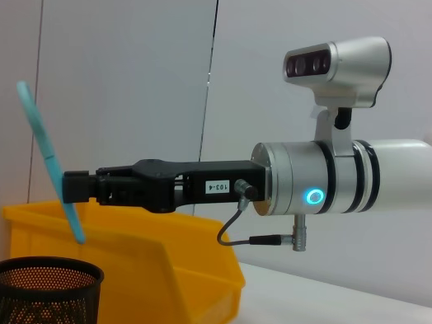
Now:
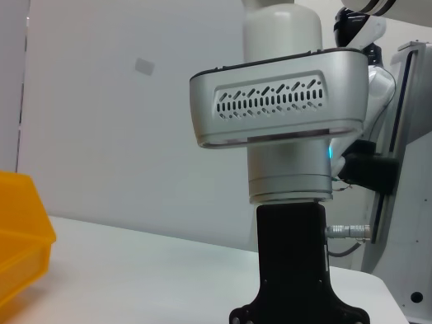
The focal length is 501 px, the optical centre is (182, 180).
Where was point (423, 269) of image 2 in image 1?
out of view
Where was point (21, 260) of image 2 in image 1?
[219, 302]
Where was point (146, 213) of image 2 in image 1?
[322, 264]
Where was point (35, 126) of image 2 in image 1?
hidden
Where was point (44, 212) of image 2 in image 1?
[234, 258]
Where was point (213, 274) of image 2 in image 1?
out of view
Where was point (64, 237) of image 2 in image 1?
hidden
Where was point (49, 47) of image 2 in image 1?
[229, 101]
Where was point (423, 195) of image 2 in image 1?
out of view
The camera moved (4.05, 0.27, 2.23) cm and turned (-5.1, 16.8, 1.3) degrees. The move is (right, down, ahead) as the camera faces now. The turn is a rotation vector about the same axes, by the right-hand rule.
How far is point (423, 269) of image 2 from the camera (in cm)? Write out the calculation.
In image 1: out of view, so can't triangulate
Estimated depth ≈ 212.0 cm
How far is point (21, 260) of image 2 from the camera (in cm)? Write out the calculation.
In image 1: (219, 302)
Lens distortion: small
Without the rotation = (219, 302) rotated by (5.1, -16.8, -1.3) degrees = (73, 258)
Parallax in x = 73 - 21 = 52 px
Pixels from centre = 73 - 182 = -109 px
Depth = (focal length · move right - pixels from centre · move ahead) / parallax = (501 · 4.05 - (-109) · 2.23) / 52 = (2029.05 - (-243.07)) / 52 = 2272.12 / 52 = 43.7 cm
